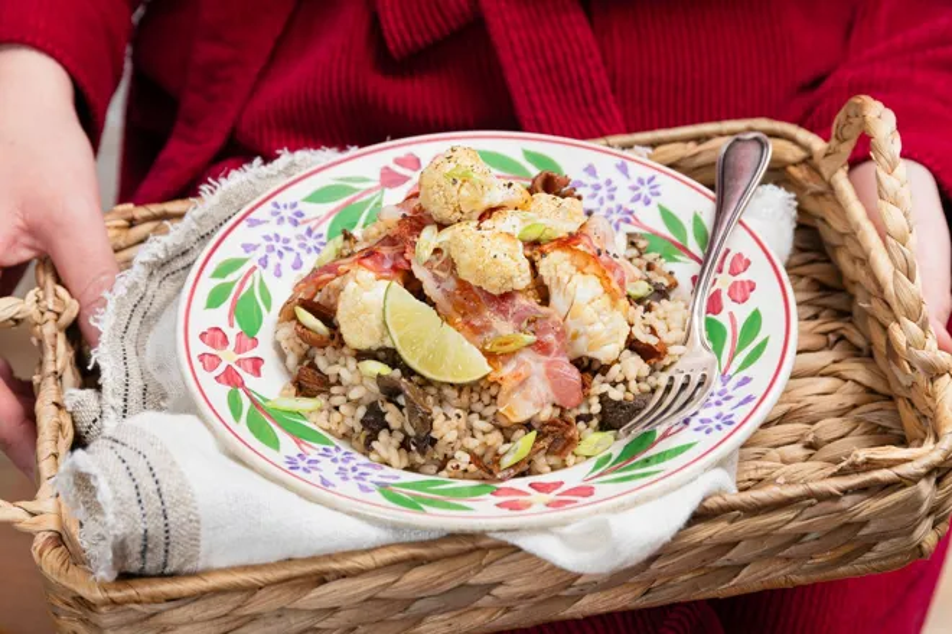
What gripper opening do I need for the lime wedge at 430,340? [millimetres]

Somewhere near 23 millimetres.

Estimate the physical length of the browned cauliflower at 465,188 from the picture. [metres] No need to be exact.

Looks like 0.05 metres.

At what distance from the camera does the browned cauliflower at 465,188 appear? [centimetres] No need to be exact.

It's about 68 centimetres away.

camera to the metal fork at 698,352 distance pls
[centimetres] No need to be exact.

Looks like 70 centimetres.

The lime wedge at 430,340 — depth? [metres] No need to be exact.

Depth: 0.66 metres.

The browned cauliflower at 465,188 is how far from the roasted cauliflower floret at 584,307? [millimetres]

Approximately 74 millimetres.

